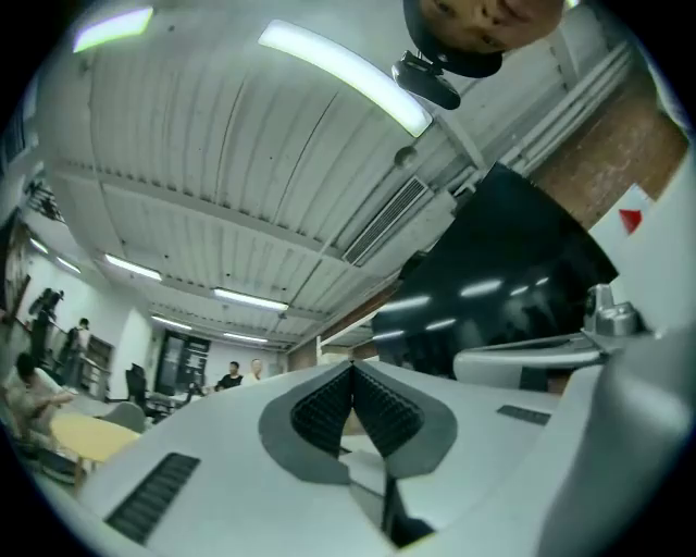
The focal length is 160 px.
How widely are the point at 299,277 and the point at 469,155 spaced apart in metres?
2.752

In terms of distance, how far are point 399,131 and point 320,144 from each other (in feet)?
2.323

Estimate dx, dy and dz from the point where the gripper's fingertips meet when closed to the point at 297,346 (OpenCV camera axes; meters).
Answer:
(-1.617, 2.085, 4.713)

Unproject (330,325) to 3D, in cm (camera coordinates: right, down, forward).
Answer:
(-42.2, 107.7, 364.4)

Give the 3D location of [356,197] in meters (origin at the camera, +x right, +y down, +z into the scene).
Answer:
(0.082, -0.874, 1.647)

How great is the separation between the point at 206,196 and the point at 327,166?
138.4 cm

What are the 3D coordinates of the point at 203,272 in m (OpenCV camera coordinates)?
(-2.513, -0.110, 2.303)

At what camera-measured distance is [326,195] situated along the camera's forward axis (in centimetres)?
160.0

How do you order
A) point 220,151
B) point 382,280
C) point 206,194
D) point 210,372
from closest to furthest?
point 220,151 → point 206,194 → point 382,280 → point 210,372

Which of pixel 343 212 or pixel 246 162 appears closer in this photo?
pixel 246 162

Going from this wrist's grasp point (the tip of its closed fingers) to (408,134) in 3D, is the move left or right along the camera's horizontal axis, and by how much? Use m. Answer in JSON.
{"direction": "right", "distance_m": 0.526}

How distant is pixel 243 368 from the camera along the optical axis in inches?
172.47

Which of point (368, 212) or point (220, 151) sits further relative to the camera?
point (368, 212)

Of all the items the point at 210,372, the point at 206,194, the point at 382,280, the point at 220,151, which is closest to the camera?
the point at 220,151

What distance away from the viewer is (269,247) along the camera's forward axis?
2090 millimetres

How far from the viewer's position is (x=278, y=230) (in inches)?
70.58

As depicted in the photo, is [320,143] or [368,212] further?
[368,212]

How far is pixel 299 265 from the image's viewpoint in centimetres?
246.3

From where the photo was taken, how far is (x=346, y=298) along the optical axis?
3.402 meters

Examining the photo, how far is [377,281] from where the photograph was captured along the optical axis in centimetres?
252.1

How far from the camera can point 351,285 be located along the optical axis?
301.2 cm

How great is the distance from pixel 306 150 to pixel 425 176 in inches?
47.61

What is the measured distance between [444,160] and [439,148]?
0.139 meters

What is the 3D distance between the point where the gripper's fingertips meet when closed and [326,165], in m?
1.677

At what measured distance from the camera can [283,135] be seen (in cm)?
107.4

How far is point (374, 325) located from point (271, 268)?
1942 mm

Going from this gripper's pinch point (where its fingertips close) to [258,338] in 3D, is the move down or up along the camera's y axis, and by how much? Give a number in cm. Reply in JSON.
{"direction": "down", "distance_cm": 172.8}
